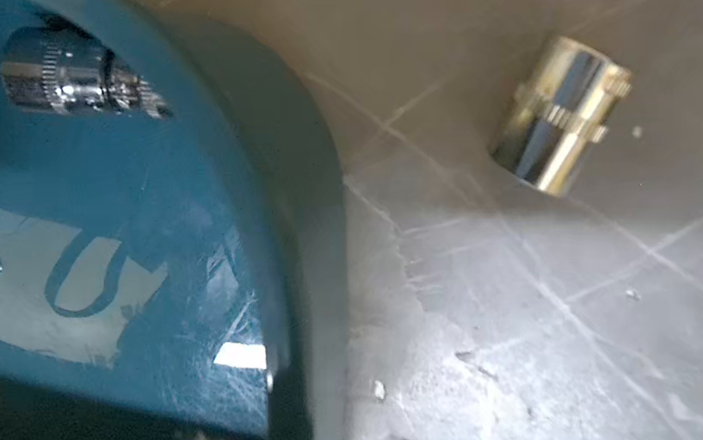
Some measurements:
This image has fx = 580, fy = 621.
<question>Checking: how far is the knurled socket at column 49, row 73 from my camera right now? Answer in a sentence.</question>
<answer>In camera coordinates, the knurled socket at column 49, row 73 has a depth of 13.2cm.</answer>
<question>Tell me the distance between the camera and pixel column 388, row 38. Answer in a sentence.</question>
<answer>Judging by eye, pixel column 388, row 38 is 12.7cm from the camera.</answer>
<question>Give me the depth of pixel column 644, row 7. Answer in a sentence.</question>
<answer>The camera sees pixel column 644, row 7 at a depth of 11.5cm.</answer>
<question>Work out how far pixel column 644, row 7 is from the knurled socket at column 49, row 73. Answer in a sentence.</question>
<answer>The distance from pixel column 644, row 7 to the knurled socket at column 49, row 73 is 13.1cm.</answer>
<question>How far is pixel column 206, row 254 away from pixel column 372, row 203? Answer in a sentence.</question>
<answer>From pixel column 206, row 254 to pixel column 372, row 203 it is 4.8cm.</answer>
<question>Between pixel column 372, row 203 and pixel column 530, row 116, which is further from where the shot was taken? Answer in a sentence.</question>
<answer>Comparing pixel column 372, row 203 and pixel column 530, row 116, the more distant object is pixel column 372, row 203.</answer>
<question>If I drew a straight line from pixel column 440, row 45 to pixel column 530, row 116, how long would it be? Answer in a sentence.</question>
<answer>Measured point to point, pixel column 440, row 45 and pixel column 530, row 116 are 2.5cm apart.</answer>
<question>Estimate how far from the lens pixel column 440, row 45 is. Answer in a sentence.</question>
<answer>Pixel column 440, row 45 appears at a camera distance of 12.5cm.</answer>
